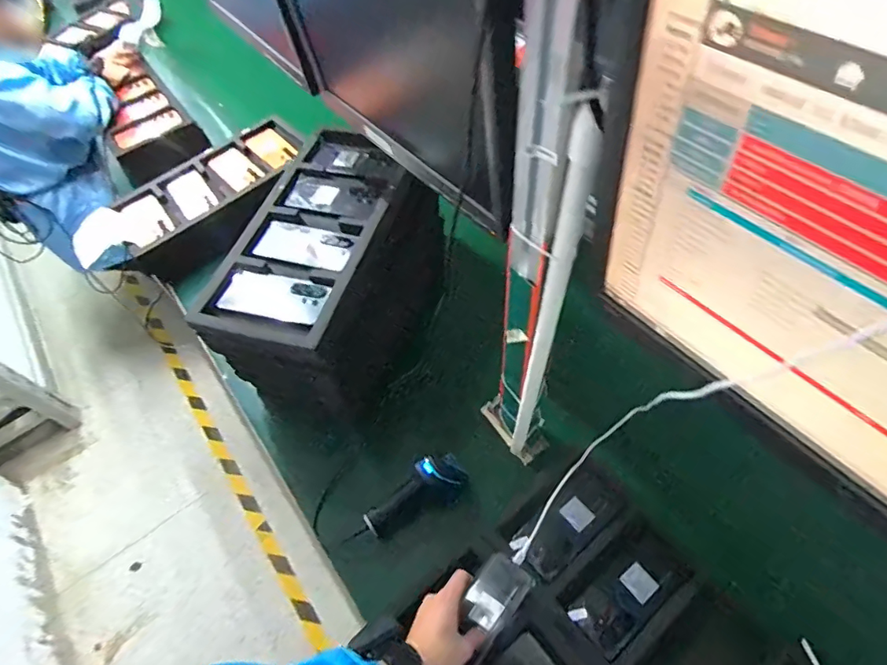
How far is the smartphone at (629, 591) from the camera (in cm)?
68.1
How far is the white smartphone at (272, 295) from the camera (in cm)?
74.2
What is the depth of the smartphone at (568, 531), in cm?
73.0
